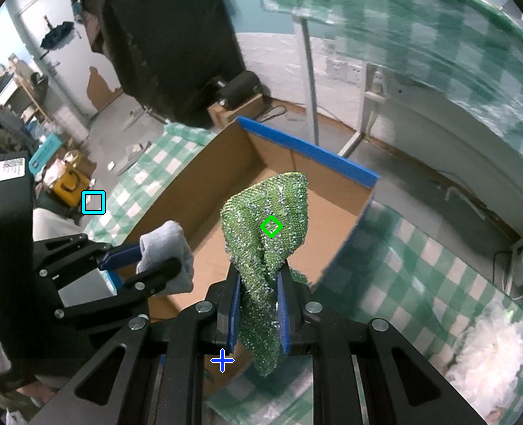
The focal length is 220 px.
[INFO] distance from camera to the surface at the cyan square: 42 in
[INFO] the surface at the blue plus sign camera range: 10 in
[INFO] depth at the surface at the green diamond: 4 in
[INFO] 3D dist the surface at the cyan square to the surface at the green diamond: 56 in
